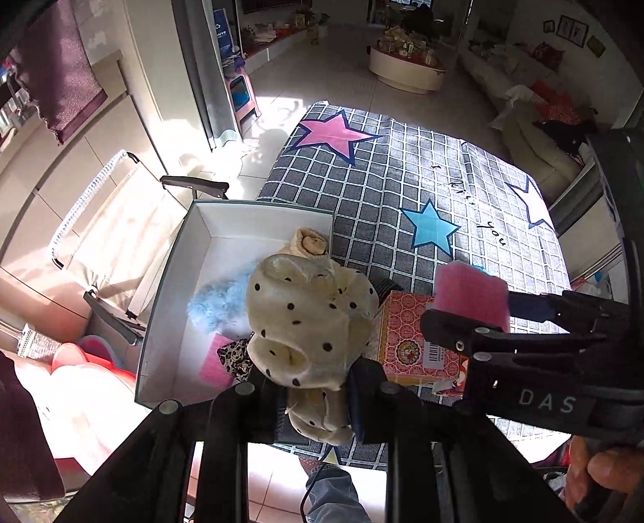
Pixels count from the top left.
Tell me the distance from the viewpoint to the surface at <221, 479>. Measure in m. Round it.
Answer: around 0.04m
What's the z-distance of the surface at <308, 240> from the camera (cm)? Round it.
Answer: around 34cm
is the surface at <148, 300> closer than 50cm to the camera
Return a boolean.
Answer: false
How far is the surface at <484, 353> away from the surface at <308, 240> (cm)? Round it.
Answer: around 29cm
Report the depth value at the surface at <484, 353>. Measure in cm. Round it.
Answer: around 7cm
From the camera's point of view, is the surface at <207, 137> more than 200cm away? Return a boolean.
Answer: false
